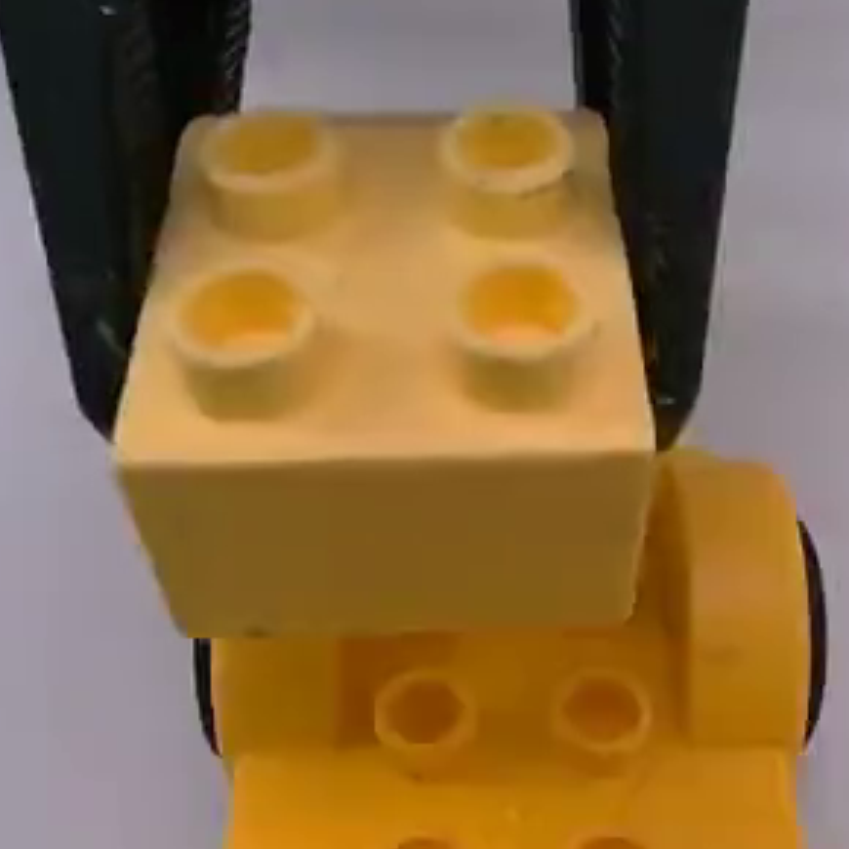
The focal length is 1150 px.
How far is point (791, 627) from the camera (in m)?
0.105
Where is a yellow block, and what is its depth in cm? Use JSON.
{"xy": [387, 414], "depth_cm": 7.2}
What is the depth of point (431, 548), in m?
0.077
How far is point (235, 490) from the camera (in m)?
0.071
